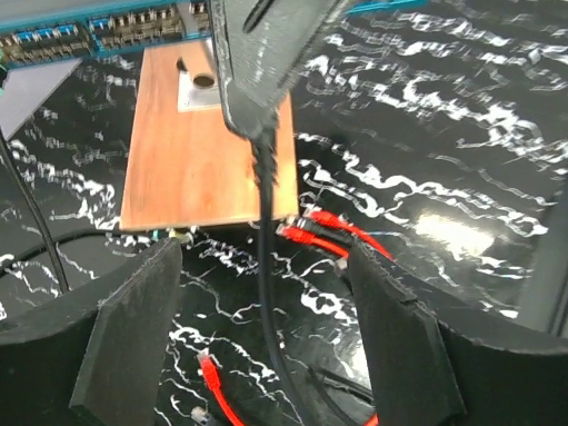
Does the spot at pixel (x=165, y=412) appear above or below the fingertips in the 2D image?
In the 2D image, the spot at pixel (x=165, y=412) is below the fingertips.

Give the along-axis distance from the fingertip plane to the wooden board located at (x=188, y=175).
302 mm in the pointing direction.

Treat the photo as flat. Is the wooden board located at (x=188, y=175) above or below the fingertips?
In the photo, the wooden board located at (x=188, y=175) is above the fingertips.

